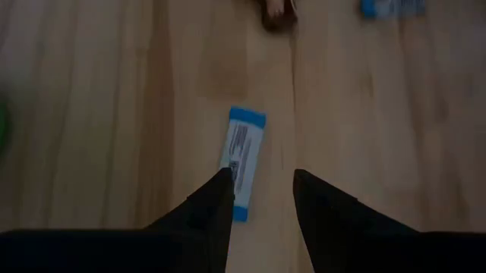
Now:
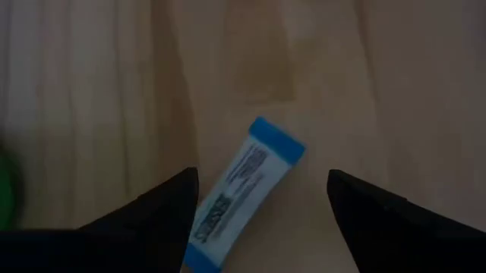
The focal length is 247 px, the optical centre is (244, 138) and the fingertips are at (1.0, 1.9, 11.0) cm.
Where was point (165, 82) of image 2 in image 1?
[157, 68]
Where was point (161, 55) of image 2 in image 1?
[157, 48]
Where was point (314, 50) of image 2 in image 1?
[263, 71]
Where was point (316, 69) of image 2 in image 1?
[262, 83]
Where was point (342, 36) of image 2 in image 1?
[281, 66]
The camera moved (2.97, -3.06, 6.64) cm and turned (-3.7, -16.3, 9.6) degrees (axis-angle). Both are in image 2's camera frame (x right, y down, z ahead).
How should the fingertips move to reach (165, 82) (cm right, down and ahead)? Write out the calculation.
Match in image 1: (157, 68)
Lens distortion: small
With the camera's turn undone = (157, 68) rotated by (3.7, 16.3, -9.6) degrees = (218, 65)
Shift in x = 218 − 165 = 53 px
Pixels from centre = 218 − 244 = -26 px
Depth = (focal length × move right − pixels from centre × move ahead) ÷ shift = (247 × 2.97 − (-26) × 6.64) ÷ 53 = (733.59 − (-172.64)) ÷ 53 = 906.23 ÷ 53 = 17.1 cm
Right of the camera = (x − centre x) × depth ÷ focal length = (165 − 244) × 17.1 ÷ 247 = -5.5 cm
Down from the camera = (y − centre y) × depth ÷ focal length = (82 − 138) × 17.1 ÷ 247 = -3.9 cm
From the fingertips = (right, down, depth) − fingertips = (-5.5, -3.9, 17.1) − (1.0, 1.9, 11.0) = (-6.5, -5.8, 6.1) cm
Between the fingers? no
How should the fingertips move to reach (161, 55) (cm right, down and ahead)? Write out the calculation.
Match in image 1: (157, 48)
Lens distortion: small
With the camera's turn undone = (157, 48) rotated by (3.7, 16.3, -9.6) degrees = (215, 45)
Shift in x = 215 − 161 = 54 px
Pixels from centre = 215 − 244 = -29 px
Depth = (focal length × move right − pixels from centre × move ahead) ÷ shift = (247 × 2.97 − (-29) × 6.64) ÷ 54 = (733.59 − (-192.56)) ÷ 54 = 926.15 ÷ 54 = 17.2 cm
Right of the camera = (x − centre x) × depth ÷ focal length = (161 − 244) × 17.2 ÷ 247 = -5.8 cm
Down from the camera = (y − centre y) × depth ÷ focal length = (55 − 138) × 17.2 ÷ 247 = -5.8 cm
From the fingertips = (right, down, depth) − fingertips = (-5.8, -5.8, 17.2) − (1.0, 1.9, 11.0) = (-6.8, -7.7, 6.2) cm
Between the fingers? no
